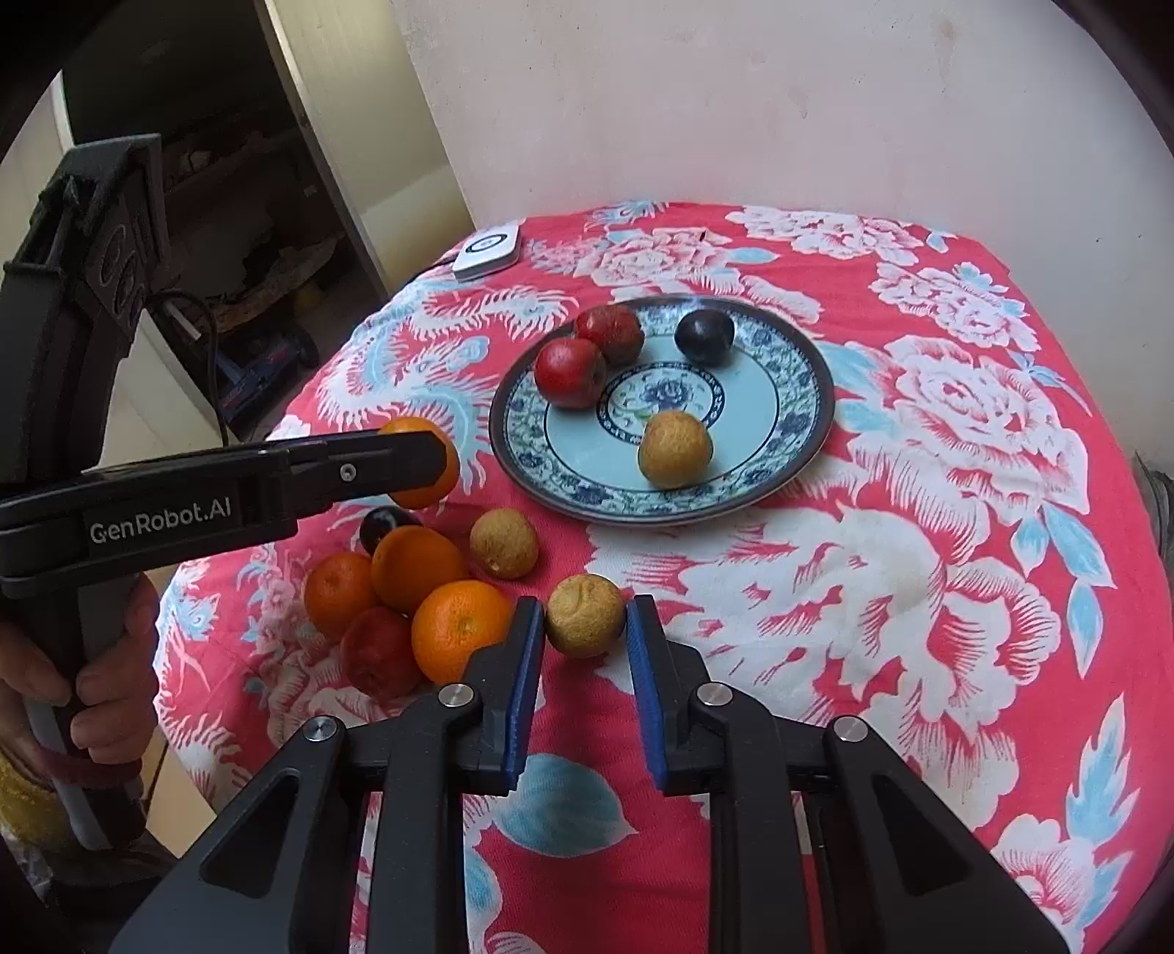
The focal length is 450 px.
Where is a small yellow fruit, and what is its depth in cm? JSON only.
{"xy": [674, 455], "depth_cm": 14.6}
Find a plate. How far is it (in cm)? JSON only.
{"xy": [768, 405], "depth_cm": 17.6}
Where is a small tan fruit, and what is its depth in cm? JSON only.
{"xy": [585, 607], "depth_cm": 11.6}
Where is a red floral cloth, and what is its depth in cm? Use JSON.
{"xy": [955, 581], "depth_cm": 11.2}
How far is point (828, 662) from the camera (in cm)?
11.2
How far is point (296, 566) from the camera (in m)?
0.186
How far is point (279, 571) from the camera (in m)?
0.187
